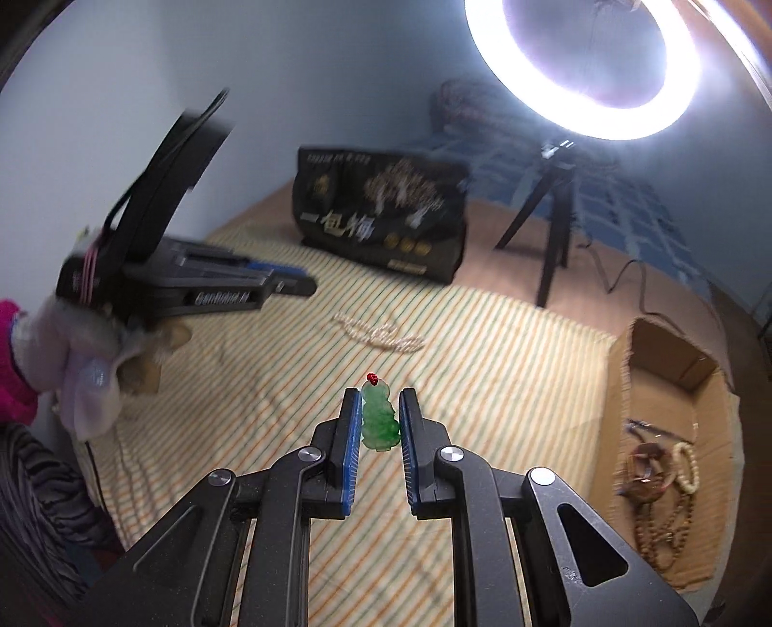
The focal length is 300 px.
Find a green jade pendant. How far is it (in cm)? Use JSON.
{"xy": [380, 425], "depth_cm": 12.1}
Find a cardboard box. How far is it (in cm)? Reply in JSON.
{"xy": [623, 386], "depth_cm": 18.0}
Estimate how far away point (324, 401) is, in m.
0.261
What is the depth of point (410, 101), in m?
0.827
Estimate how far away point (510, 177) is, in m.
0.650
